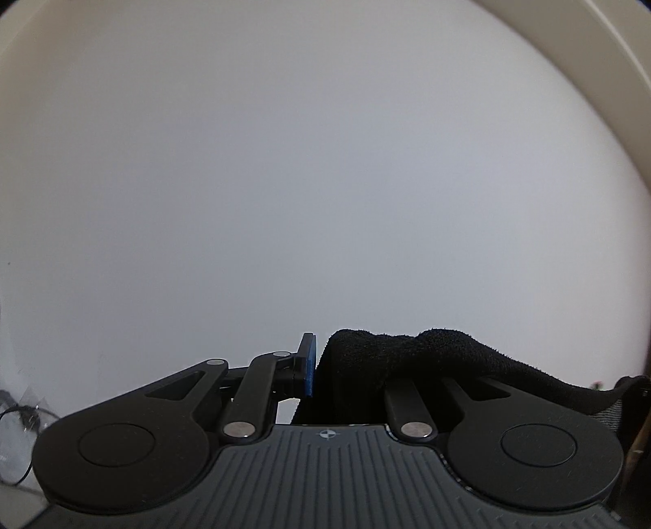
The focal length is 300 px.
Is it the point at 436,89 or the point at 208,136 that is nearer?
the point at 208,136

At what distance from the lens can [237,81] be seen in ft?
1.585

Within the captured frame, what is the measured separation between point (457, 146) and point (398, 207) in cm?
20.6

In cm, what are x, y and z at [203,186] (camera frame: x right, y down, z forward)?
(-20.2, -14.3, 46.7)

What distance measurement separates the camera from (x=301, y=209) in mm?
494

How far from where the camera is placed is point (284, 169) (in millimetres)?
491

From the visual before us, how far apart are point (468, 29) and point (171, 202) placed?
876 millimetres

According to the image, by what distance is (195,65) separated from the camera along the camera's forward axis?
0.468 m

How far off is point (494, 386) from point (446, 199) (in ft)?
1.739

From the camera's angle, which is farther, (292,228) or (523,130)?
(523,130)

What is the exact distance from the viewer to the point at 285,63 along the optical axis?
0.499 meters

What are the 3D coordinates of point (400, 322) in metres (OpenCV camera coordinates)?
(0.133, 0.088, 0.525)

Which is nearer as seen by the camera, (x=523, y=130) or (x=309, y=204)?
(x=309, y=204)

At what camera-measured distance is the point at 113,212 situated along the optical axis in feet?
1.436

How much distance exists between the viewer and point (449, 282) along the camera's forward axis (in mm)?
546

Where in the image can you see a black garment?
[427,358]

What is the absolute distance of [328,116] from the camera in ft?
1.668

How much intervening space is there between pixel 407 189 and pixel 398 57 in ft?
1.056
